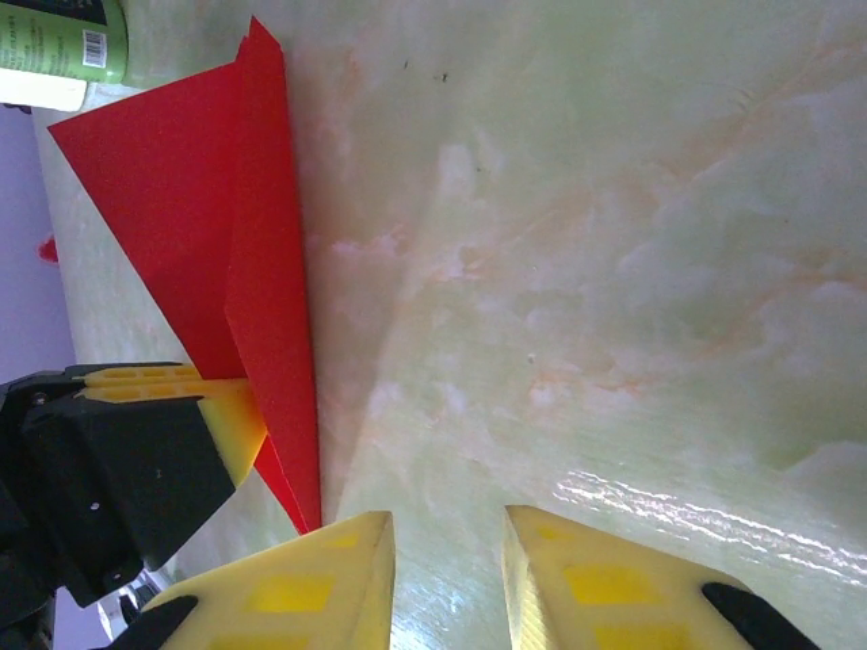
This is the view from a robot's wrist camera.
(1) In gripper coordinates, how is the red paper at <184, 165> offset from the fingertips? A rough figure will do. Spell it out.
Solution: Ninety-five millimetres to the left / forty-five millimetres up / one hundred thirty-one millimetres forward.
